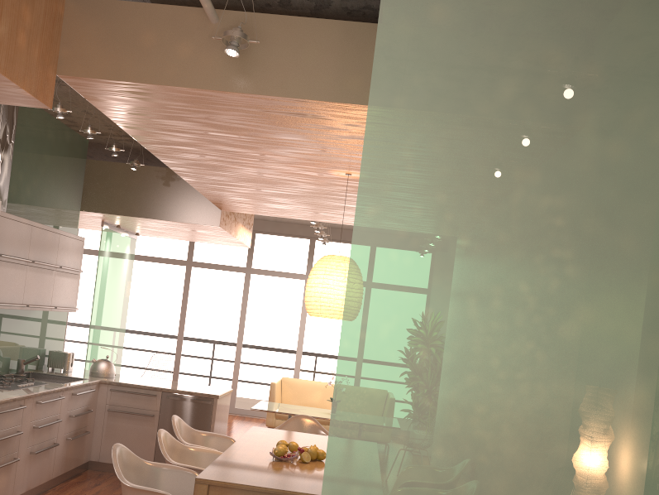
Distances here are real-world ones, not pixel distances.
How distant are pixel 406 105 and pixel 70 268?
5122 mm

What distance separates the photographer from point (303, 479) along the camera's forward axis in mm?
4113

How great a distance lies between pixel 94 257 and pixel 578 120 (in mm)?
11086

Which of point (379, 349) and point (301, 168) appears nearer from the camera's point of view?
point (379, 349)

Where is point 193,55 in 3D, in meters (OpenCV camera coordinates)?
(-0.67, -0.94, 3.68)

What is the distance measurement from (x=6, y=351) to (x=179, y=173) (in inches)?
94.6

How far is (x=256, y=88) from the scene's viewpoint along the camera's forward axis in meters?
3.64

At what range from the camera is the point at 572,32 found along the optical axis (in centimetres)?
252

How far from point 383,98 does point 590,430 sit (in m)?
1.30

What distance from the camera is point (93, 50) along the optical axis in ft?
12.2

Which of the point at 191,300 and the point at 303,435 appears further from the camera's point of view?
the point at 191,300

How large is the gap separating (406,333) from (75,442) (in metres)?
5.13

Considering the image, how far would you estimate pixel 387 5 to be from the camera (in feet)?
8.41

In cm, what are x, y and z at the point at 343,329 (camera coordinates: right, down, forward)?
(5, 28, 245)

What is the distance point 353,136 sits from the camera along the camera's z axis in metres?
4.22

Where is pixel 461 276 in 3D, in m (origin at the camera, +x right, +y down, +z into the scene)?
(0.44, 0.10, 2.45)

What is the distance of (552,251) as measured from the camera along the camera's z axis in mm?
2448

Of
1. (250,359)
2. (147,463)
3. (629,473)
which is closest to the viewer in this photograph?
(629,473)

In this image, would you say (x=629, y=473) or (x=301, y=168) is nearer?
(x=629, y=473)

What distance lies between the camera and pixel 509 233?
2461 mm

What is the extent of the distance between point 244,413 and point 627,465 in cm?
1018

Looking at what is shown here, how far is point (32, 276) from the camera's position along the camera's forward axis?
616 cm

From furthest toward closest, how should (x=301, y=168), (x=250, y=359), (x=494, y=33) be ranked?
(x=250, y=359) → (x=301, y=168) → (x=494, y=33)
